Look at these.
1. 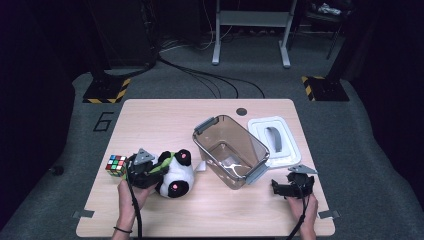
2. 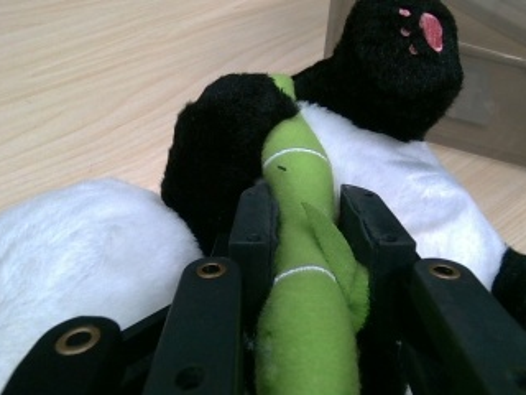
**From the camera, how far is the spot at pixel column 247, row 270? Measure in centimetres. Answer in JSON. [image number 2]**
{"result_cm": 7.6}

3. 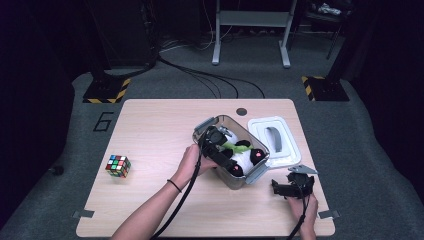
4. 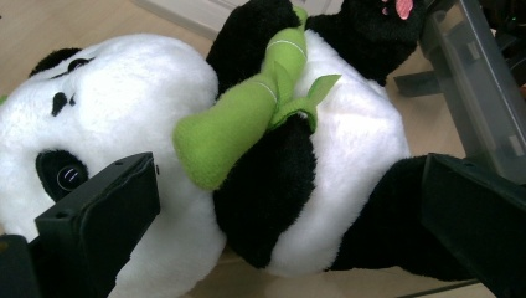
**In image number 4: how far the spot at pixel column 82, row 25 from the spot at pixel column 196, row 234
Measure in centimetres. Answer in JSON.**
{"result_cm": 25.5}

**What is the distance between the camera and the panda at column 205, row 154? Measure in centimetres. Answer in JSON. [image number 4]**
{"result_cm": 7.0}

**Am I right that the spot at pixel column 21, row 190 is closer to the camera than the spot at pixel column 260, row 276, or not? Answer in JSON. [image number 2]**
{"result": false}

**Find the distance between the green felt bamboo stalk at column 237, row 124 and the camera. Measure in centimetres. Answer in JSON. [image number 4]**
{"result_cm": 7.7}

